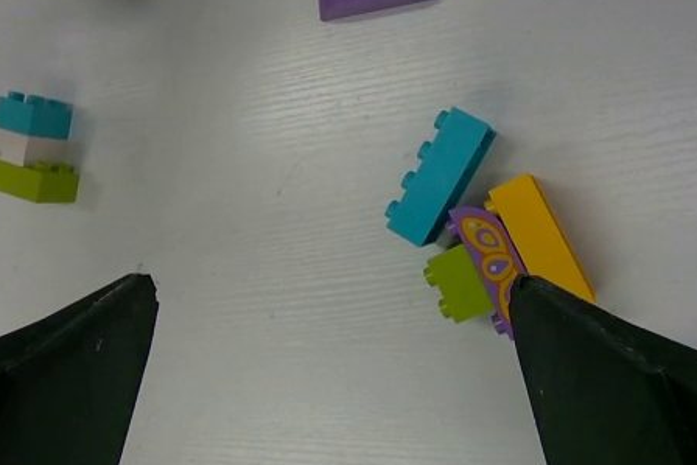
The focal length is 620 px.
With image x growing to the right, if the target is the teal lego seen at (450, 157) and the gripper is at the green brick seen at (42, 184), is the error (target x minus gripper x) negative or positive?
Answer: positive
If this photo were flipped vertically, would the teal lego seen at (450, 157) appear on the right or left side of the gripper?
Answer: right
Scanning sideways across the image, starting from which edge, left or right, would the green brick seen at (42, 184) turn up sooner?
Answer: left
